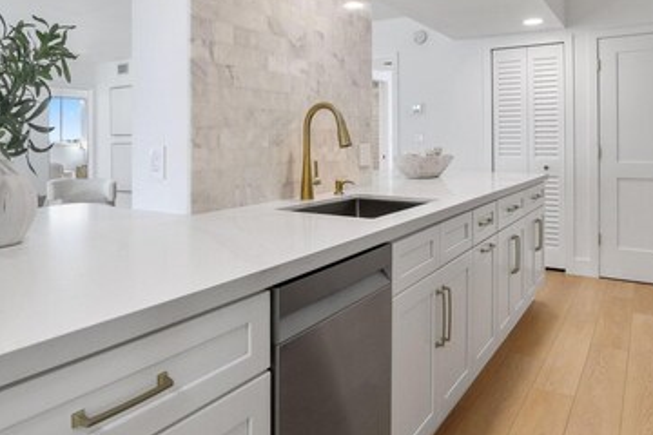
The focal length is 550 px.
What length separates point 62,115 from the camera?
7931 millimetres

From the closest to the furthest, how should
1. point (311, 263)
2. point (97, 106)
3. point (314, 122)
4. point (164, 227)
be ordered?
point (311, 263), point (164, 227), point (314, 122), point (97, 106)

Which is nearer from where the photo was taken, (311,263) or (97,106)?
(311,263)

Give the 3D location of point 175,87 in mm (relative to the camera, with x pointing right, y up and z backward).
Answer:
(-503, 430, -1752)

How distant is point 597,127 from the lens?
4686mm

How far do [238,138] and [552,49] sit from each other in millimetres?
3688

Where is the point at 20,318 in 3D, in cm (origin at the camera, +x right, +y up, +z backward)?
(-41, -14, -72)

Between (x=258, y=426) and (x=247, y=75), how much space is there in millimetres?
1285

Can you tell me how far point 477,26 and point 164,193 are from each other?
3525 millimetres

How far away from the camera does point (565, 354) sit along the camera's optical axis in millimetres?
3161

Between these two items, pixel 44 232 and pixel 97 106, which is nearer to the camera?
pixel 44 232

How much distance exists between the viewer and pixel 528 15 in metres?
4.15

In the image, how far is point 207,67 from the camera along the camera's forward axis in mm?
1785

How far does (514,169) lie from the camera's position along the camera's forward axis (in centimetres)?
501

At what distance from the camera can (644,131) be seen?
4.55m

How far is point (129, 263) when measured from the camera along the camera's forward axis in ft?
3.50

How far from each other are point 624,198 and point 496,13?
1.80 m

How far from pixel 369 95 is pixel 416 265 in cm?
136

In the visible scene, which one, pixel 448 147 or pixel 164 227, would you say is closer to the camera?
pixel 164 227

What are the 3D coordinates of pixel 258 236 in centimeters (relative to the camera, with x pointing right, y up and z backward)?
(-18, -5, -141)

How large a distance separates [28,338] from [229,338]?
16.1 inches

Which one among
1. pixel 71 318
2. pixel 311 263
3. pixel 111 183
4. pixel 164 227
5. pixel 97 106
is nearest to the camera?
pixel 71 318

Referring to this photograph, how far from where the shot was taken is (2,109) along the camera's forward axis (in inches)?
46.4
